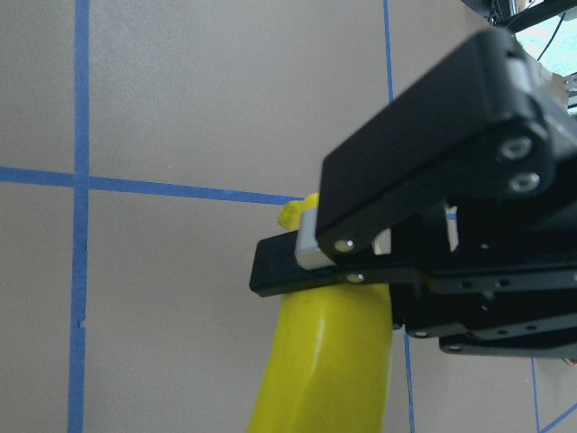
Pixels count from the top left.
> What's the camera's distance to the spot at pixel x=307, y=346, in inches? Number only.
5.7
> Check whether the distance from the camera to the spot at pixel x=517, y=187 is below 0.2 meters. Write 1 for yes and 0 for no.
1
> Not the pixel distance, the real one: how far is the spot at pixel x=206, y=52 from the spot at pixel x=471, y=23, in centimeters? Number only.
60.3
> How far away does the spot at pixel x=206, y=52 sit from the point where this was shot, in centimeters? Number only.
39.2
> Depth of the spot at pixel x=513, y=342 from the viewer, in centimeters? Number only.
15.6
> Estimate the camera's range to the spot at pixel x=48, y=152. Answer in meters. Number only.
0.297
